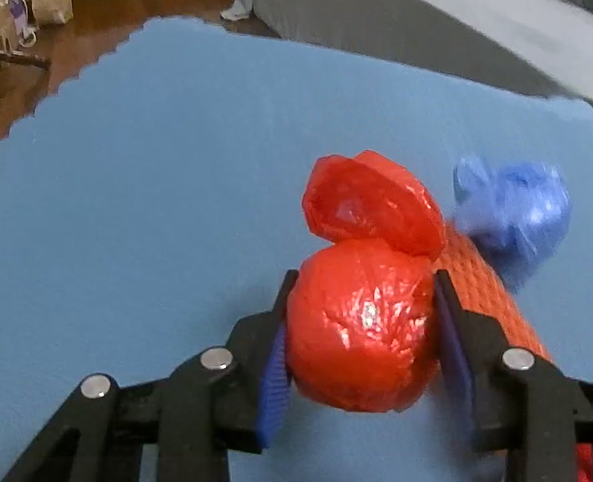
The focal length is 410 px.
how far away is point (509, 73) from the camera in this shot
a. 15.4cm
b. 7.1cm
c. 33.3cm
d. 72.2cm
d
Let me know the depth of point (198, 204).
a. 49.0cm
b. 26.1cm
b
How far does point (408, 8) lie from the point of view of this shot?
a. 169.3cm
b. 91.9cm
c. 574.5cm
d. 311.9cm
b
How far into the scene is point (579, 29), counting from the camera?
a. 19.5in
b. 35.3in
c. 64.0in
b
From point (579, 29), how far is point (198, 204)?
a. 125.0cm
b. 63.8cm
a
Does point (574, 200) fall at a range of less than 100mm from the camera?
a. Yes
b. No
b
